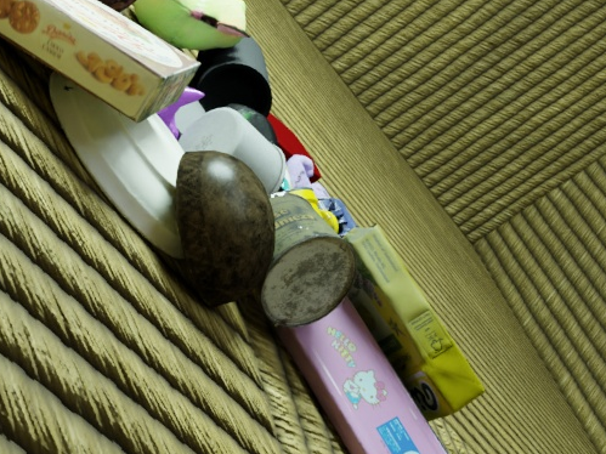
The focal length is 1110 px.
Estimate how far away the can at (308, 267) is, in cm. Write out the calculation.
Opposite edges: (293, 193), (293, 327)
Physical span across the line of sight ≈ 11.3 cm
Span in pixels = 327 - 193 = 134 px
Depth = focal length × physical span / span in pixels = 1110 × 11.3 / 134 = 93.6 cm
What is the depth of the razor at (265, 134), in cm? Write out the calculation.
Opposite edges: (238, 103), (278, 189)
Physical span across the line of sight ≈ 9.4 cm
Span in pixels = √((278 - 238)² + (189 - 103)²) = 95 px
Depth = focal length × physical span / span in pixels = 1110 × 9.4 / 95 = 109.8 cm
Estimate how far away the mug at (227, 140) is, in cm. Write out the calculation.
Opposite edges: (181, 131), (282, 182)
Physical span across the line of sight ≈ 10.4 cm
Span in pixels = √((282 - 181)² + (182 - 131)²) = 113 px
Depth = focal length × physical span / span in pixels = 1110 × 10.4 / 113 = 102.2 cm
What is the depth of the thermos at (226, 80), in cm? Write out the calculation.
Opposite edges: (191, 83), (269, 84)
Physical span across the line of sight ≈ 9.3 cm
Span in pixels = √((269 - 191)² + (84 - 83)²) = 78 px
Depth = focal length × physical span / span in pixels = 1110 × 9.3 / 78 = 132.3 cm
